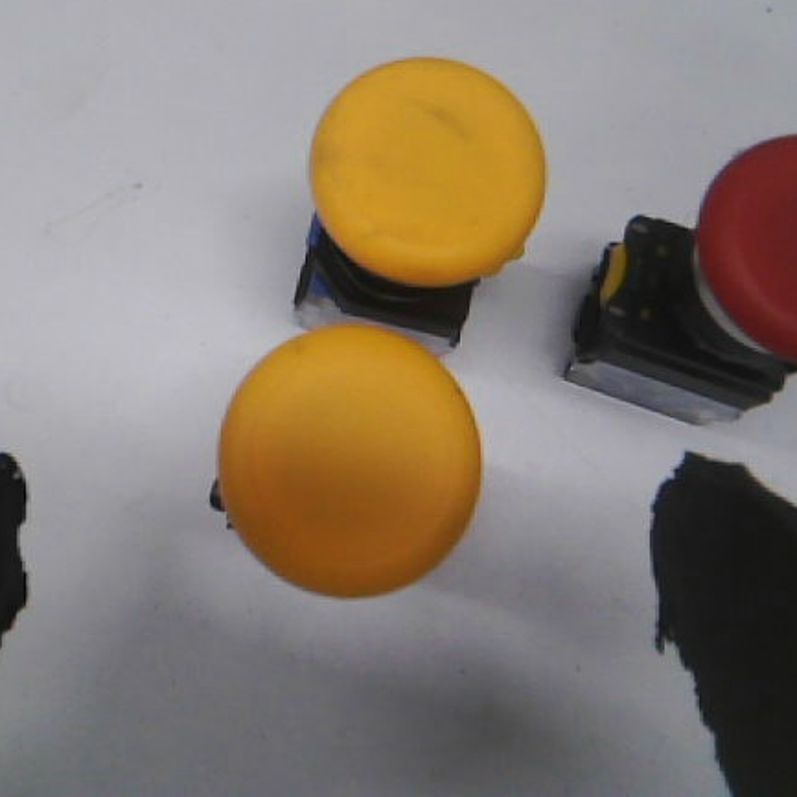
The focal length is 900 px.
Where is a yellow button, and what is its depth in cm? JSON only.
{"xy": [348, 442], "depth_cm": 12.9}
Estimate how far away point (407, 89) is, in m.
0.145
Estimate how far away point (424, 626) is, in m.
0.194
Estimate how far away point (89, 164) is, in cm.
21.6
